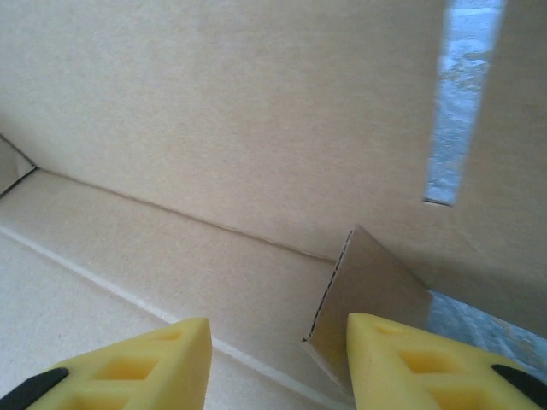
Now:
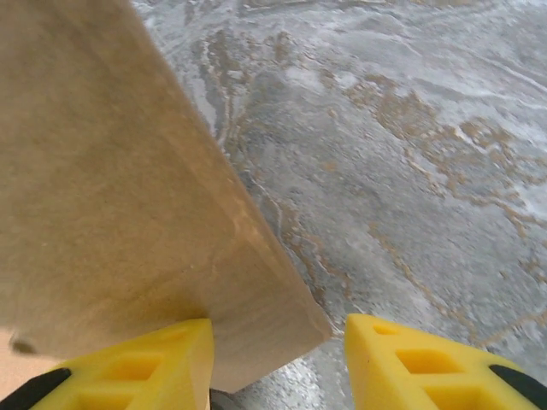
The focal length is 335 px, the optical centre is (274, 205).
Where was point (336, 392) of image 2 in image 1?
out of view
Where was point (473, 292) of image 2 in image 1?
out of view
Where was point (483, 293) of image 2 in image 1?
out of view
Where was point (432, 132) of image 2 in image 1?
out of view
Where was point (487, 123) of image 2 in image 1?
out of view
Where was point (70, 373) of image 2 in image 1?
on the gripper
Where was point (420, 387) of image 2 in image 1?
on the gripper
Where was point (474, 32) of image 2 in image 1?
out of view
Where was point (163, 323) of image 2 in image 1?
moved
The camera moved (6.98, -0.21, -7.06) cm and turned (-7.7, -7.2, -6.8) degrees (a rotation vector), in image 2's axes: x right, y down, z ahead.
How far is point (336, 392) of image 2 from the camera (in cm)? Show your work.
In image 1: out of view, so can't triangulate
Depth by eye ≈ 15.7 cm
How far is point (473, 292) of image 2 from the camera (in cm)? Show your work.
In image 1: out of view, so can't triangulate
Depth by eye ≈ 15.0 cm
